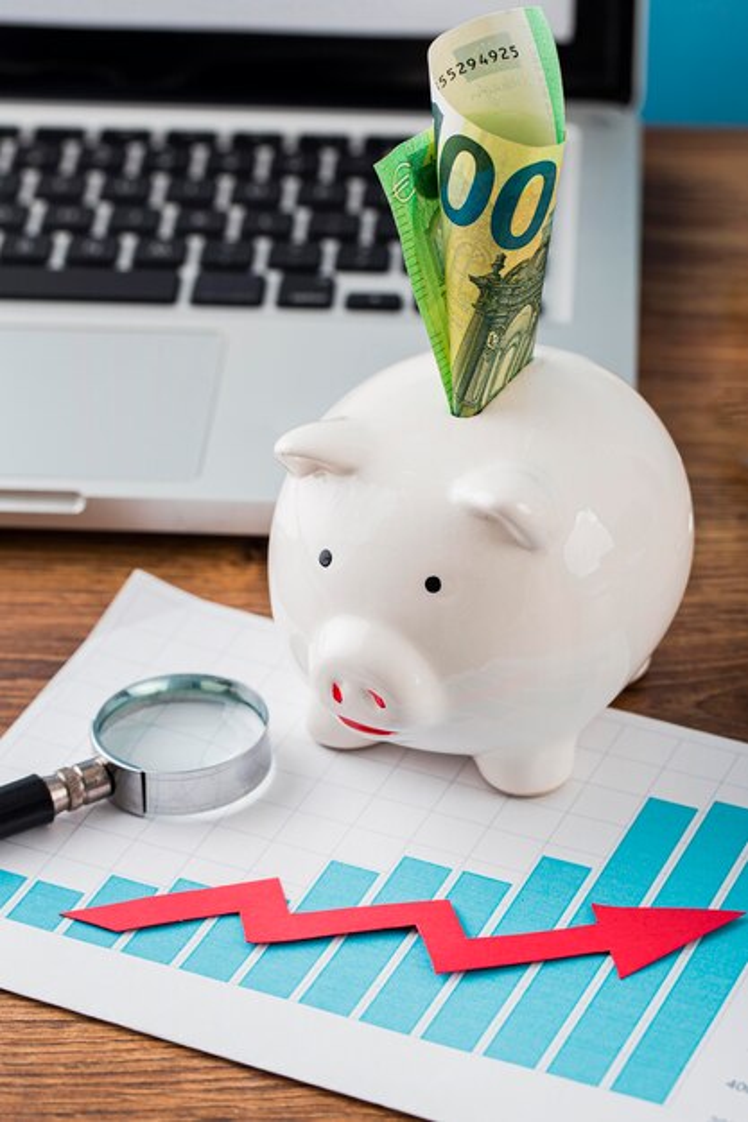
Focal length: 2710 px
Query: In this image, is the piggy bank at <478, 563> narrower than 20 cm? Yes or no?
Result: Yes
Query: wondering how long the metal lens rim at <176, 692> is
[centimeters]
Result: Around 4.1 cm
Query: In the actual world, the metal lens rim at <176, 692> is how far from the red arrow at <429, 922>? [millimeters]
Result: Around 90 mm
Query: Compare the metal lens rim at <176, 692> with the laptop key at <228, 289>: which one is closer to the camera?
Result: The metal lens rim
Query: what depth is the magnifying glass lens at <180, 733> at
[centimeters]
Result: Around 63.3 cm
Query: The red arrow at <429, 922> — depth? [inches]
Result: Around 23.4 in
